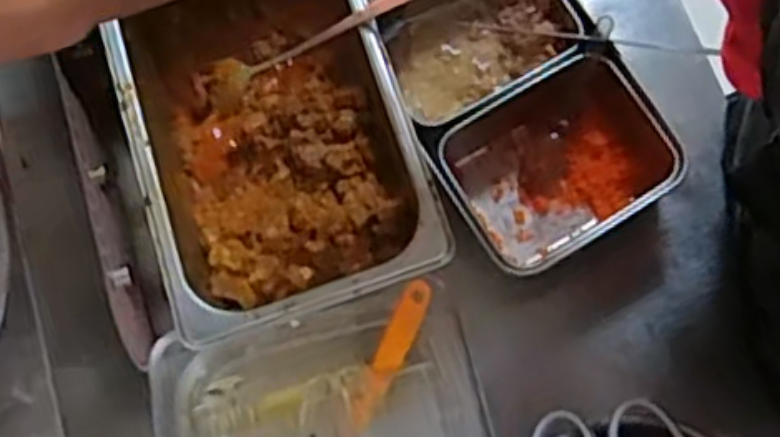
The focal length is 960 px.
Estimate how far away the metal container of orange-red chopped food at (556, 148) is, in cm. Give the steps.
Edges: (464, 220), (654, 104)
Real size ≈ 14.9 cm
Apparent size = sqrt((654 - 464)^2 + (220 - 104)^2) = 223 px
Distance = focal length * real size / apparent size = 960 * 14.9 / 223 = 64.1 cm
